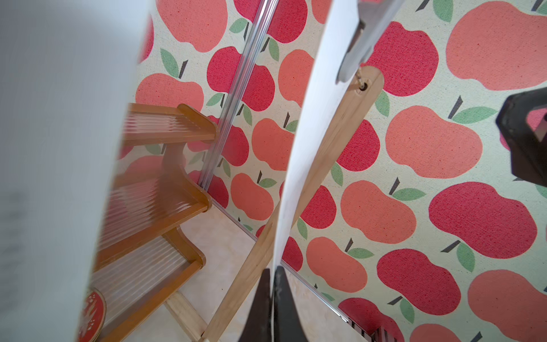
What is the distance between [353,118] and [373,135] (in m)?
0.384

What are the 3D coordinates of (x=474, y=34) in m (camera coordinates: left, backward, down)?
(-0.418, -0.390, -0.254)

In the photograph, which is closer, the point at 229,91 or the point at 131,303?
the point at 131,303

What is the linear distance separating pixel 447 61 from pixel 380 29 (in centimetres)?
52.0

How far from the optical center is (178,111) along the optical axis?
0.369 meters

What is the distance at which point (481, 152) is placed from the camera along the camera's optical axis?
1.355 ft

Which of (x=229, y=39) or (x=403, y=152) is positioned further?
(x=229, y=39)

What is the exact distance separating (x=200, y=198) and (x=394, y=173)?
47.4 centimetres

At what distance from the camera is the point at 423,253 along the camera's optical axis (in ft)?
1.599

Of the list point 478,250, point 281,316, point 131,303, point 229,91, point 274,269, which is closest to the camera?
point 281,316

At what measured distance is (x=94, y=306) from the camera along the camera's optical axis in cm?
28.1

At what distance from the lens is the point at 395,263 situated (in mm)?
519

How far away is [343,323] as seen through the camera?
1.685ft

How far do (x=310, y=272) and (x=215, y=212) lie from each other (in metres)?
0.366

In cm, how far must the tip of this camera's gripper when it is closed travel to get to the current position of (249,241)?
53.8

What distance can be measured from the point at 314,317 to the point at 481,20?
71.6cm

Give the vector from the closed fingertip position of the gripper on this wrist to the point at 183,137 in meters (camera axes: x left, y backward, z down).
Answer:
(0.136, -0.205, -0.095)

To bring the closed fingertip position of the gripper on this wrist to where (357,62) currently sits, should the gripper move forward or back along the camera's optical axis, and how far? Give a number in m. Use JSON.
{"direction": "back", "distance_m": 0.025}

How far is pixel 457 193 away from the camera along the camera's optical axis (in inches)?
17.33

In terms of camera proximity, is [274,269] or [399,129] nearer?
[274,269]

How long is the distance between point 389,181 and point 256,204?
41.7cm

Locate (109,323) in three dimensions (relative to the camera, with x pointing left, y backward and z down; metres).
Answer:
(0.257, -0.306, 0.234)

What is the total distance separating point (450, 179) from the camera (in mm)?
443

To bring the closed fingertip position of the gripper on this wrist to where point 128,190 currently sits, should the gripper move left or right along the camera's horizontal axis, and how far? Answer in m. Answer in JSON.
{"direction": "left", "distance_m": 0.258}

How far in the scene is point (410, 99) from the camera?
45.2 centimetres

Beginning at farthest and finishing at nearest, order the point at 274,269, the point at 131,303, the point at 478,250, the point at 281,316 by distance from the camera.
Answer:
the point at 478,250 > the point at 131,303 > the point at 274,269 > the point at 281,316

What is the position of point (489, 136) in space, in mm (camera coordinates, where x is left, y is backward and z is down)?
(-464, -404, -61)
